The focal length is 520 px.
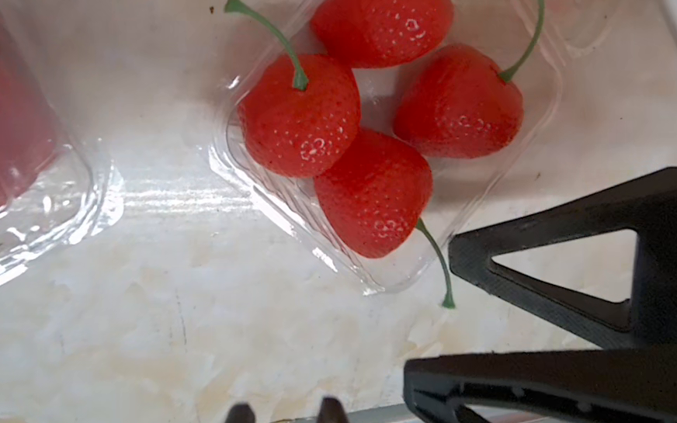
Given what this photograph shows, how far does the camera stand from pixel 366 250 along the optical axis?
188 mm

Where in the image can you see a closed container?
(23, 204)

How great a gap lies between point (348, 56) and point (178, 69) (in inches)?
2.16

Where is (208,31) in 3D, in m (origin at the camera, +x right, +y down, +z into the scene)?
(-0.042, -0.054, 0.159)

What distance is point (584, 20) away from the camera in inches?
8.88

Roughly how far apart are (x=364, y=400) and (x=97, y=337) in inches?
4.98

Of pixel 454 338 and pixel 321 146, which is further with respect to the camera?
pixel 454 338

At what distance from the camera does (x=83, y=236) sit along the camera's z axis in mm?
168

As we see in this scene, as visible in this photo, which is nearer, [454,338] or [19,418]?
[19,418]

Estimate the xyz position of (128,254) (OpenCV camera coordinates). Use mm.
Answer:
(-74, 14, 178)

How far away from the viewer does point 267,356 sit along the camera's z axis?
0.730 ft

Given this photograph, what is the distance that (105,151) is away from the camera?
16.0cm

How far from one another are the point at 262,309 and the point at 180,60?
0.323ft

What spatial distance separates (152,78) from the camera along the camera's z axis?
0.157m

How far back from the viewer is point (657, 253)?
0.572 feet

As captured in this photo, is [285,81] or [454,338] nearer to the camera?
[285,81]

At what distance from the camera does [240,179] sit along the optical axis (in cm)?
18.5

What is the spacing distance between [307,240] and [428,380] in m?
0.076

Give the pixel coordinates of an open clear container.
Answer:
[356, 249]
